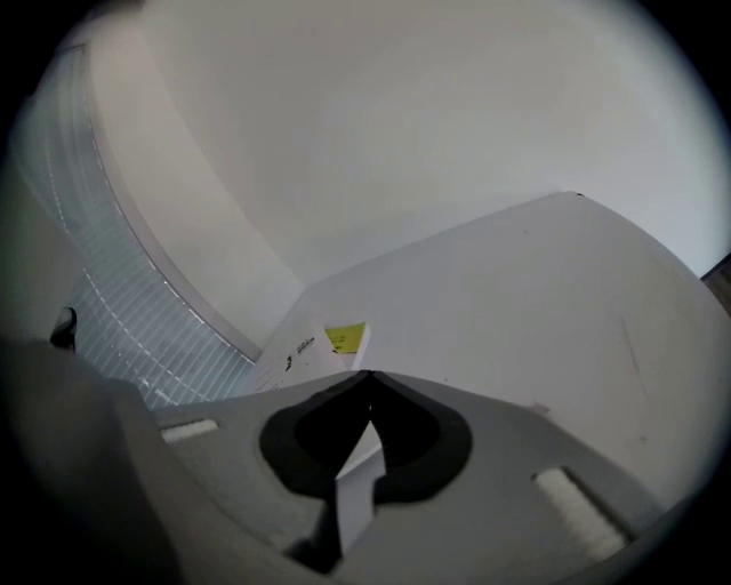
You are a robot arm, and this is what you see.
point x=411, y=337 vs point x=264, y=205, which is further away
point x=264, y=205

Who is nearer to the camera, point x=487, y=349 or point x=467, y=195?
point x=487, y=349

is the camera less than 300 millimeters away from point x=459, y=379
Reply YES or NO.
YES.

